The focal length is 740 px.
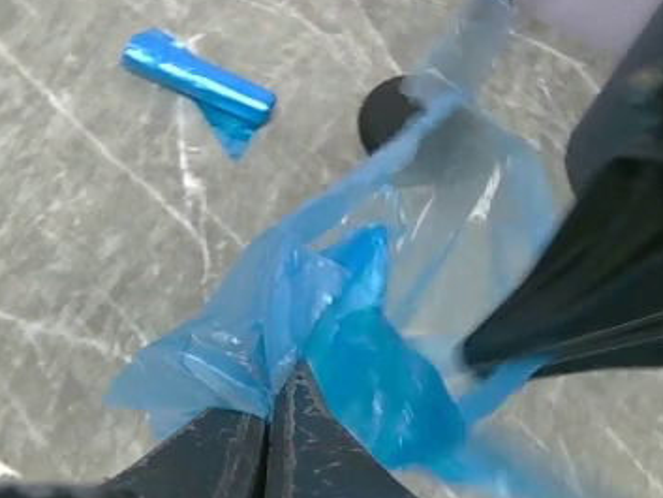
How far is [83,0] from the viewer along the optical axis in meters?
0.602

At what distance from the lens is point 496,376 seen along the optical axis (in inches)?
8.44

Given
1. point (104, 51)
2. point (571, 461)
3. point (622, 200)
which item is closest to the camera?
point (622, 200)

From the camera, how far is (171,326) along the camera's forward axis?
0.480 meters

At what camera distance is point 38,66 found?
1.831 ft

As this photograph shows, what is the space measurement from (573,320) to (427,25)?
0.540 meters

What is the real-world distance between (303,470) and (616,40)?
2.482 feet

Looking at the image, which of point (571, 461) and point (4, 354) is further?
point (571, 461)

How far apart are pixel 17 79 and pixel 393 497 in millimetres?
550

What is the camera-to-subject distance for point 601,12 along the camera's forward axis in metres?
0.735

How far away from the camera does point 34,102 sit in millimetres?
541

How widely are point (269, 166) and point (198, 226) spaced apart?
0.257ft

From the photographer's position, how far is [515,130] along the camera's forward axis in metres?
0.648

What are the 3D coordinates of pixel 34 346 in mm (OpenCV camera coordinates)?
(-185, 61, 450)

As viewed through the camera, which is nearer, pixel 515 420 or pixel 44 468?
pixel 44 468

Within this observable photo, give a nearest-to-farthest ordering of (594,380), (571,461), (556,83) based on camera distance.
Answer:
(571,461)
(594,380)
(556,83)

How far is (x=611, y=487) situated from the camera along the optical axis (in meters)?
0.499

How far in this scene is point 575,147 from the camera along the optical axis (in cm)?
62.9

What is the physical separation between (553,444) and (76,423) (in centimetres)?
31.6

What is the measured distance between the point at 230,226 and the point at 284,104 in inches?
5.01

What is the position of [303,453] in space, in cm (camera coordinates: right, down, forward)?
(-0.4, 2.5, 9.0)

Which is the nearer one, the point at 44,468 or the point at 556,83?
the point at 44,468

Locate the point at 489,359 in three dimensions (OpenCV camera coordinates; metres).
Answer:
(0.046, 0.032, 0.214)
